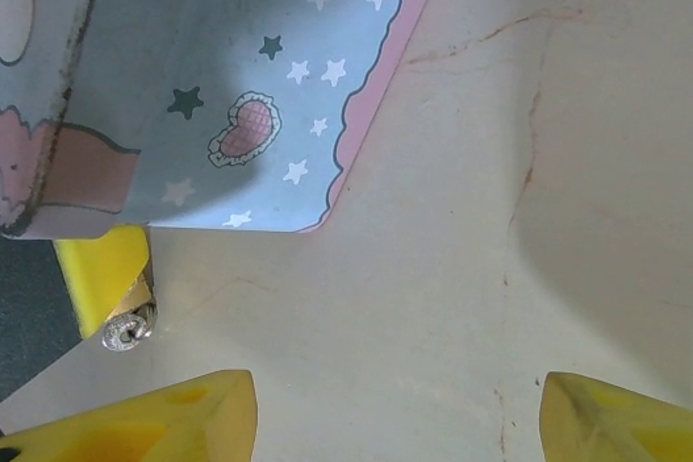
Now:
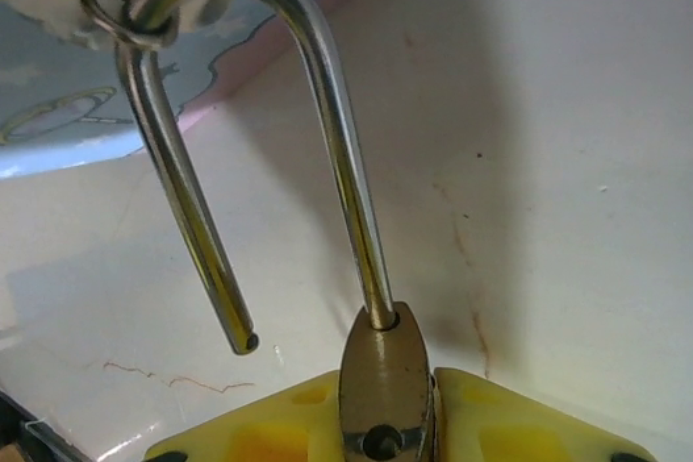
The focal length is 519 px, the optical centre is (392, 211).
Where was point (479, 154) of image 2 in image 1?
[537, 383]
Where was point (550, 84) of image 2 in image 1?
[605, 356]
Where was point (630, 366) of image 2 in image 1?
out of view
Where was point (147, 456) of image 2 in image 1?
on the gripper
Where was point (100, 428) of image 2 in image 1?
out of view
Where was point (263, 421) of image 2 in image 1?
on the gripper
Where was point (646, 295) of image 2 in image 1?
out of view
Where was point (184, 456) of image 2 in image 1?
on the gripper
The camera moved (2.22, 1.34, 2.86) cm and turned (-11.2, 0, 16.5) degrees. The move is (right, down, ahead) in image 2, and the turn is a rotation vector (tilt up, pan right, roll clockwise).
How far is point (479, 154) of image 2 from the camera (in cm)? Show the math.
Match in image 1: (537, 383)
Lens distortion: small
Without the rotation = (537, 383) rotated by (11.2, 0, -16.5) degrees = (559, 232)
Parallax in x = 559 - 479 = 80 px
Pixels from centre = 559 - 392 = 167 px
Depth = (focal length · move right - pixels from centre · move ahead) / parallax = (519 · 2.22 - 167 · 2.86) / 80 = (1152.18 - 477.62) / 80 = 674.56 / 80 = 8.4 cm
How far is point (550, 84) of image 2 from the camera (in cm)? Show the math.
Match in image 1: (605, 356)
Lens distortion: small
Without the rotation = (605, 356) rotated by (11.2, 0, -16.5) degrees = (617, 188)
Parallax in y = 188 - 84 = 104 px
Pixels from centre = 188 - 211 = -23 px
Depth = (focal length · move down - pixels from centre · move ahead) / parallax = (519 · 1.34 - (-23) · 2.86) / 104 = (695.46 - (-65.78)) / 104 = 761.24 / 104 = 7.3 cm
